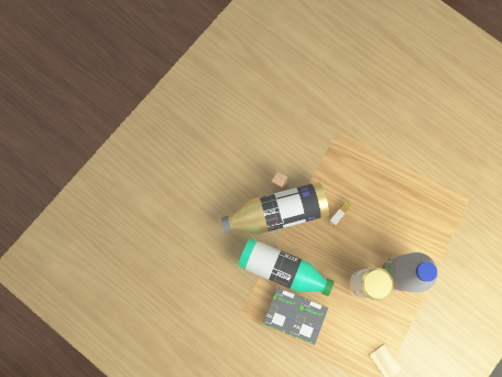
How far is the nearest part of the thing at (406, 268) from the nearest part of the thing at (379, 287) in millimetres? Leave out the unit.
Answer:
12
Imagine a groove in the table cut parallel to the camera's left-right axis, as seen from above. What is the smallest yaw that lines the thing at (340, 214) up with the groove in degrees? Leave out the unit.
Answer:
50
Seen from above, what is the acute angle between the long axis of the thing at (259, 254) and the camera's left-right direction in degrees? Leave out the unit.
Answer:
23
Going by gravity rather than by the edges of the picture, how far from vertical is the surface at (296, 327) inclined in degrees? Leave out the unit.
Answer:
90
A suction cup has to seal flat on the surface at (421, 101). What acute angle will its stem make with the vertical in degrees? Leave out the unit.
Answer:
0
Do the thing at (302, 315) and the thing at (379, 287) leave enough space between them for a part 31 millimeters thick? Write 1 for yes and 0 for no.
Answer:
1
